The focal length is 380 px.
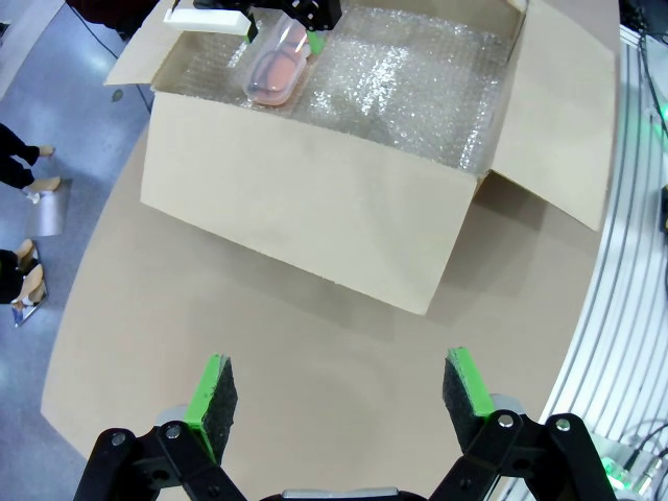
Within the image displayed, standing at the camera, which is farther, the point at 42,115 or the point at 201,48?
the point at 42,115

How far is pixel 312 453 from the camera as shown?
35.8cm

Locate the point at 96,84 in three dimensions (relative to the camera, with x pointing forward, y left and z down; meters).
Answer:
(1.778, 1.415, -1.028)

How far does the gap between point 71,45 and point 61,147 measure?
3.247 feet

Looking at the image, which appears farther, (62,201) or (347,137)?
(62,201)

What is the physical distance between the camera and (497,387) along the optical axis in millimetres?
343

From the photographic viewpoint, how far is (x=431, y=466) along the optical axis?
1.107ft

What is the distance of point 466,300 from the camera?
0.366 m

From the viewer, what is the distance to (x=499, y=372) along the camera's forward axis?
1.136ft

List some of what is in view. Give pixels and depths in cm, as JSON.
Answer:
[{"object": "pink case", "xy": [275, 70], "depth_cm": 41.8}, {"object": "box", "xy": [314, 219], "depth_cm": 33.4}]

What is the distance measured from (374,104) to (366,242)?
186 mm

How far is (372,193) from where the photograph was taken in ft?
1.034

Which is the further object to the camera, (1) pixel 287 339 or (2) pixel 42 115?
(2) pixel 42 115

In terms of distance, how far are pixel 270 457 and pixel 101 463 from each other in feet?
1.094

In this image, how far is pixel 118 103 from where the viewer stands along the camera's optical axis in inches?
66.89

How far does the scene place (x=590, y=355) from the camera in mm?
352

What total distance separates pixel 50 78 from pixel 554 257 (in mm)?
2999

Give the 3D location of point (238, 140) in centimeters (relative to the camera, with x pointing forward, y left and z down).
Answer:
(34.1, 9.1, -11.0)
